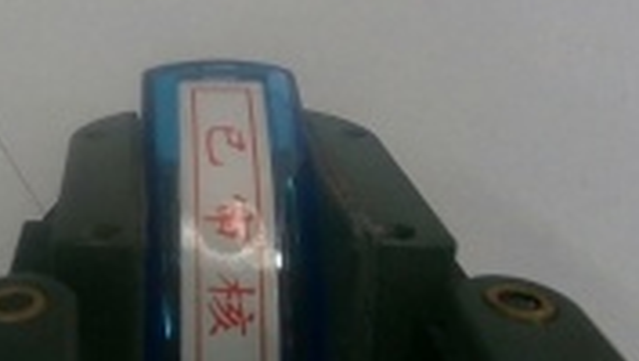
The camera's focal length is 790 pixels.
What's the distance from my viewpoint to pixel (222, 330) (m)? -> Close to 0.087 m.
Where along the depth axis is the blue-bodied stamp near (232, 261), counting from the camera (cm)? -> Somewhere near 8.9 cm.
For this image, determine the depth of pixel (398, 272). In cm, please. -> Looks like 7.9 cm.
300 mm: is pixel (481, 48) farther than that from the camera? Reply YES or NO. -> NO
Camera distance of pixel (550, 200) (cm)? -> 16.5 cm or so.
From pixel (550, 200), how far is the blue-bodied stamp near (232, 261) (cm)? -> Somewhere around 9.3 cm.
